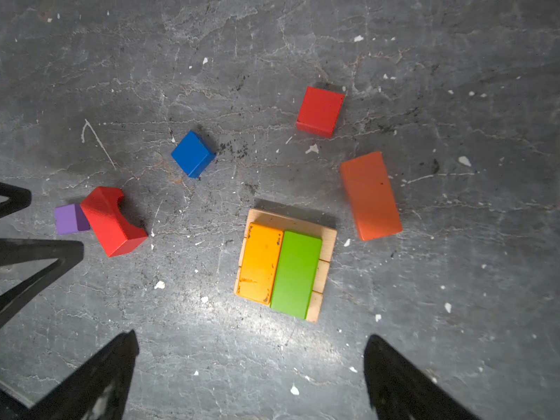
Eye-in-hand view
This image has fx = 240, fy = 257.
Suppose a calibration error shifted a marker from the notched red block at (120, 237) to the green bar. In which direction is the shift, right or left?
Right.
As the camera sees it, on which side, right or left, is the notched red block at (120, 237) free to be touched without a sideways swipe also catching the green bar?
Left.
